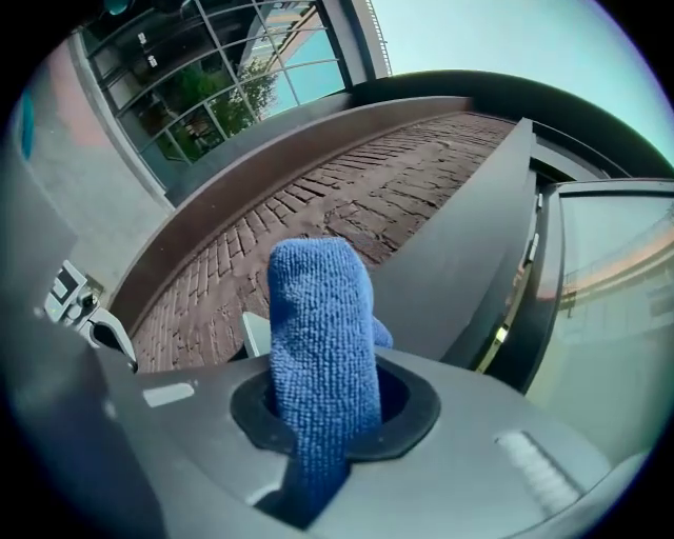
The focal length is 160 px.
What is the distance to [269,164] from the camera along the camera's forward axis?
2.396 ft

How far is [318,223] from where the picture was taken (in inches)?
19.82

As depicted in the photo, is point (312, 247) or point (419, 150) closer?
point (312, 247)

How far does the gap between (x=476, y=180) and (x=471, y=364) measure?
36.4 centimetres

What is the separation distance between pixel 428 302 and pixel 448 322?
0.030m

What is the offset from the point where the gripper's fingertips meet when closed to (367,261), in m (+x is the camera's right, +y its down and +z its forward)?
(0.072, -0.063, 0.258)

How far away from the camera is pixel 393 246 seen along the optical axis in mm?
367

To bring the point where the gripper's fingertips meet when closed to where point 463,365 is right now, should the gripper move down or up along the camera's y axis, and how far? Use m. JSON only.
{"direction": "down", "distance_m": 0.110}

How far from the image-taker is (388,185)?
0.535m

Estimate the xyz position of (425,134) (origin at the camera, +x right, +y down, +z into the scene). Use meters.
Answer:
(0.600, -0.911, 0.831)

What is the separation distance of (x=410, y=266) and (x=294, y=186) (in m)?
0.775

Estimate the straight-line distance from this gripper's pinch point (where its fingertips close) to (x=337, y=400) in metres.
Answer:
0.055

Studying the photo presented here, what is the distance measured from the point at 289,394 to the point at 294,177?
97.1 cm

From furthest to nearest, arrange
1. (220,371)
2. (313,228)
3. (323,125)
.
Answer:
(323,125) → (313,228) → (220,371)

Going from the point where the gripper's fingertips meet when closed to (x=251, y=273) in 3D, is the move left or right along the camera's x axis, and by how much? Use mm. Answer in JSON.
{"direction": "left", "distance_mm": 269}

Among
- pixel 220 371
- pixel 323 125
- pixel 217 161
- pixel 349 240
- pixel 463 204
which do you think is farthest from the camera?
pixel 217 161

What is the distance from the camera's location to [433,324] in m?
0.144

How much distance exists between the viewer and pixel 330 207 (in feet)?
1.765

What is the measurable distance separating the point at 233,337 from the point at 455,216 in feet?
1.785

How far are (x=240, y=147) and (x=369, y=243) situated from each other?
3.949 metres

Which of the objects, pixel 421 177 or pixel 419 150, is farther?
pixel 419 150

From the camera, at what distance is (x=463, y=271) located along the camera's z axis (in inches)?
6.47

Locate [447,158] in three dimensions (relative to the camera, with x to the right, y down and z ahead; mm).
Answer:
(507, -506, 578)

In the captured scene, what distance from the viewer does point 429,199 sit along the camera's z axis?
436 mm

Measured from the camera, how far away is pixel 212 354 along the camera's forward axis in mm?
329

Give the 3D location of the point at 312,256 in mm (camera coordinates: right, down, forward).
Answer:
(-12, -4, 69)

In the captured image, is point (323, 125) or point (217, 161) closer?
point (323, 125)
